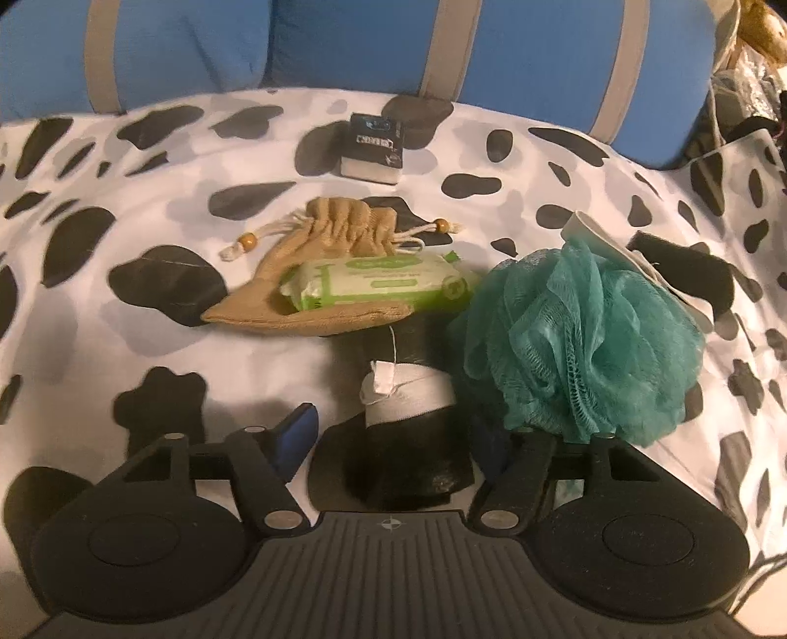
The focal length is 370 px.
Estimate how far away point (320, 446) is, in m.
0.165
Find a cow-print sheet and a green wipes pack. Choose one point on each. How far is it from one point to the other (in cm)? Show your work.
Cow-print sheet: at (118, 214), depth ≈ 19.7 cm
Green wipes pack: at (424, 280), depth ≈ 17.8 cm
Difference in the image plane ≈ 21.7 cm
Depth difference = 19.7 − 17.8 = 1.9 cm
Total distance = √(difference in the image plane² + depth difference²) = √(21.7² + 1.9²) = 21.8 cm
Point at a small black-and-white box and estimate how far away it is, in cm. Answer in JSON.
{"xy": [373, 145], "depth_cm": 26.8}
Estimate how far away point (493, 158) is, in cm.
31.6
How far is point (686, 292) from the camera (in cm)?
20.6
